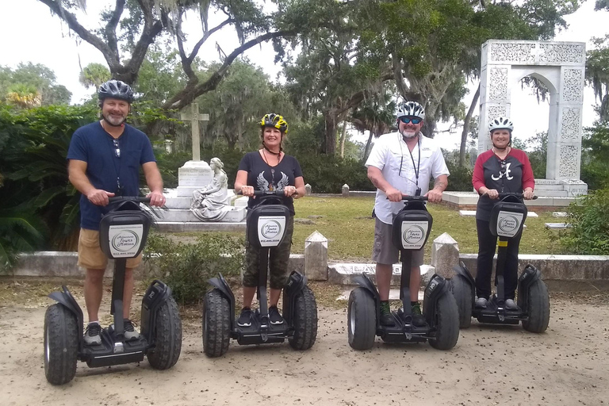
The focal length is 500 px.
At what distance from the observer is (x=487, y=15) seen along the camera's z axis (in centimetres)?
1866

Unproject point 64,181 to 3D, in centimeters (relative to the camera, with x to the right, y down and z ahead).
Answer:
(-283, -25, 586)

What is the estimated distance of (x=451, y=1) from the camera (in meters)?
18.2

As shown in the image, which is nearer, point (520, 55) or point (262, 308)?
point (262, 308)

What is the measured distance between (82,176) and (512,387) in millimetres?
3045

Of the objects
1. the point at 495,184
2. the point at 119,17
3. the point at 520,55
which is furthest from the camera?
the point at 119,17

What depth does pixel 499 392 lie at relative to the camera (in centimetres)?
312

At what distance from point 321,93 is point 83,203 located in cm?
2458

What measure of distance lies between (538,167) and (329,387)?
17828 mm

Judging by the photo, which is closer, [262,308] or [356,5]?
[262,308]

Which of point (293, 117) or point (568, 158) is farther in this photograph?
point (293, 117)

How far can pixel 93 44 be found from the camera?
17.1 metres

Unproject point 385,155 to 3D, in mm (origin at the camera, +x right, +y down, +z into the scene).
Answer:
(632, -373, 3857)

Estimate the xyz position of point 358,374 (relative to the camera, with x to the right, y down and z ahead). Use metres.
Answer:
(0.36, 1.16, 3.35)

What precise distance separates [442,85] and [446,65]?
1.18m

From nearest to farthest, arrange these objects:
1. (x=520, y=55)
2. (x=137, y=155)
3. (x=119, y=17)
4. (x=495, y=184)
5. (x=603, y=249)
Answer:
(x=137, y=155), (x=495, y=184), (x=603, y=249), (x=520, y=55), (x=119, y=17)

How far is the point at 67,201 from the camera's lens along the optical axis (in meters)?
5.83

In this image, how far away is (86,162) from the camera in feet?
10.4

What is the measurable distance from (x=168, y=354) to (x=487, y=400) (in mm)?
2013

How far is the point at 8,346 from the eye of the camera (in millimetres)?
3775

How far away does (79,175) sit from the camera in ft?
10.2

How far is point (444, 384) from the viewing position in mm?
3209

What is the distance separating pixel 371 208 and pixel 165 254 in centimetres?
993
